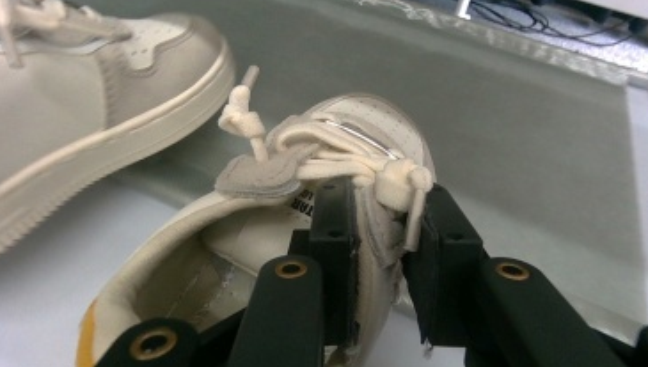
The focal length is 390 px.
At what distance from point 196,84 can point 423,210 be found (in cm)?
12.4

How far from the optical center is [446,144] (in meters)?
0.231

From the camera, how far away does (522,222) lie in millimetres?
196

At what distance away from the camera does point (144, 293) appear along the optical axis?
10.0cm

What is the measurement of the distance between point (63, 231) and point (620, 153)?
31.6cm

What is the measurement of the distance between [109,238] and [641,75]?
14.95 inches

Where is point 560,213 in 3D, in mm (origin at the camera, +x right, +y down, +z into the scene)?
(128, 16, 202)

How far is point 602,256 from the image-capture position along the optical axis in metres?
0.186

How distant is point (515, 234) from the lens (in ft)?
0.626

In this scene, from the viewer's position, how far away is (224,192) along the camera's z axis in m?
0.110

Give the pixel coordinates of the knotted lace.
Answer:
[391, 181]

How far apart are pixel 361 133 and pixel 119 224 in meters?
0.123

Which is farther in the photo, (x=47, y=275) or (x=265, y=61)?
(x=265, y=61)

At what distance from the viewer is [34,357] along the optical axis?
0.144 metres

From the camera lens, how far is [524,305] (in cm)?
5.9

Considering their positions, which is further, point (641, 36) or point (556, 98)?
point (641, 36)

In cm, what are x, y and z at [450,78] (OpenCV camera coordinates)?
(9.1, -7.5, 27.6)

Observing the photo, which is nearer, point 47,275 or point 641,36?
point 47,275
